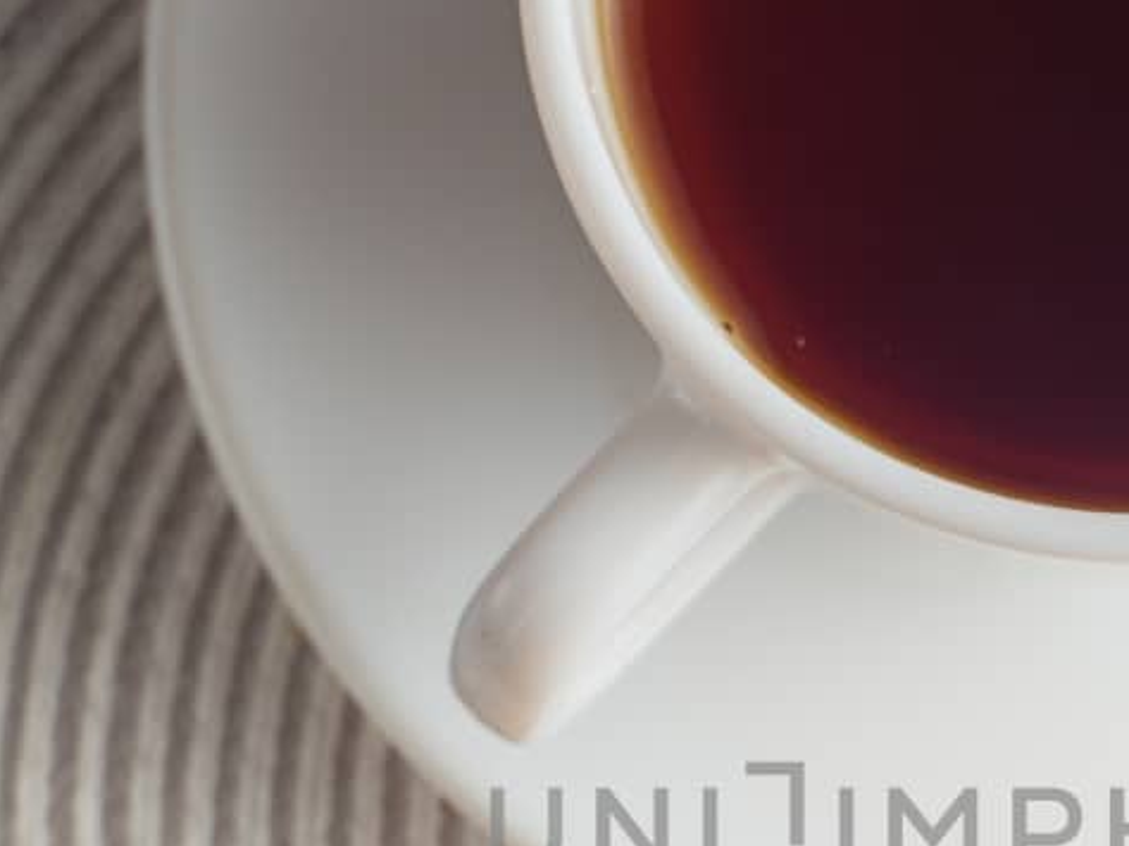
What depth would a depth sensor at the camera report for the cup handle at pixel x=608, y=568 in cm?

Maybe 33.4cm.

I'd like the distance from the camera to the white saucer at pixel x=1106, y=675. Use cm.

Roughly 37.2cm from the viewpoint.

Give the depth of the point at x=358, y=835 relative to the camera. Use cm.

41.0cm.

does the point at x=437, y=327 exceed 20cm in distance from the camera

Yes

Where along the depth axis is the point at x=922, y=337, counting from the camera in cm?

The camera is 35.8cm from the point at x=922, y=337.

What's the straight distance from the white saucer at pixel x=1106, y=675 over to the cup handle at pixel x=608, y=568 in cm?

5.1cm

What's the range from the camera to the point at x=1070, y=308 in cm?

The point at x=1070, y=308 sits about 36.0cm away.

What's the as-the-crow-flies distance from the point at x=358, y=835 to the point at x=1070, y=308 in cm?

roughly 8.6cm

